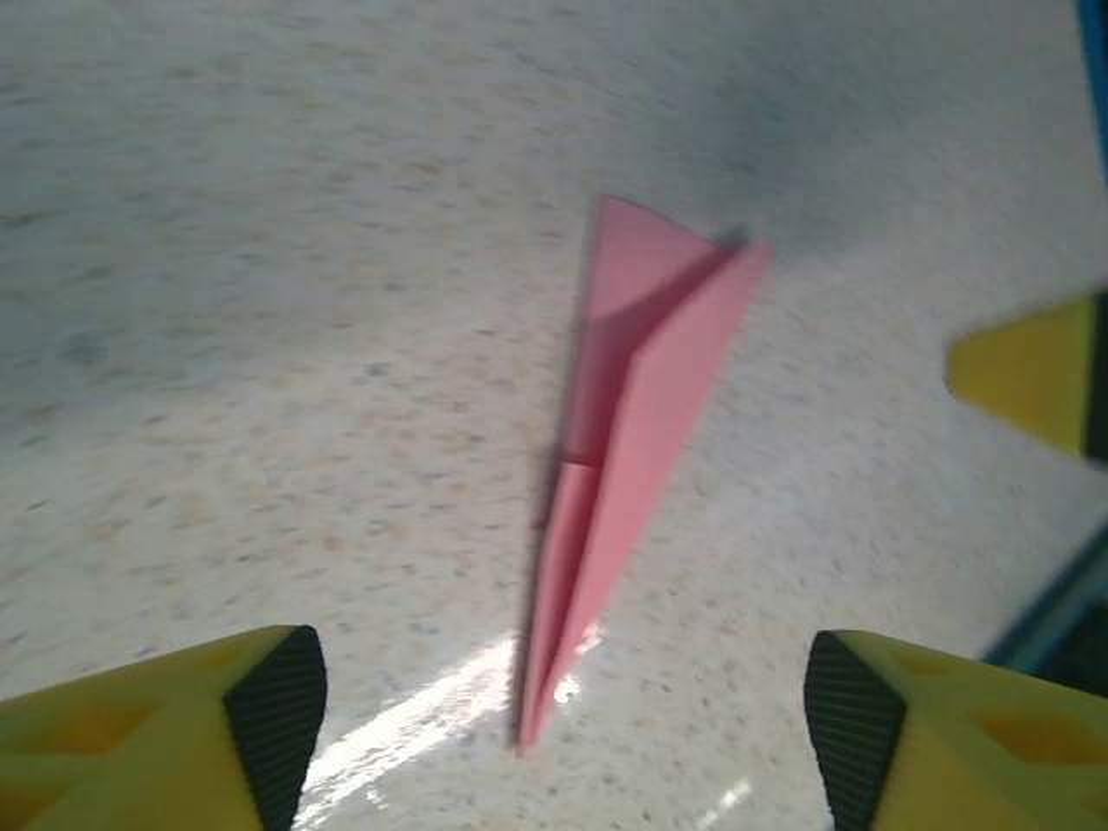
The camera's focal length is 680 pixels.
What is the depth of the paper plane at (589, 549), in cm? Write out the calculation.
Real size ≈ 20.0 cm
Edge pixels: (534, 743), (683, 226)
Apparent size = √((683 - 534)² + (743 - 226)²) = 538 px
Depth = focal length · real size / apparent size = 680 · 20.0 / 538 = 25.3 cm
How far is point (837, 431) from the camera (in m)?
0.318
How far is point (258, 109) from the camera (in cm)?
18.7
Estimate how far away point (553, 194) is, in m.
0.238
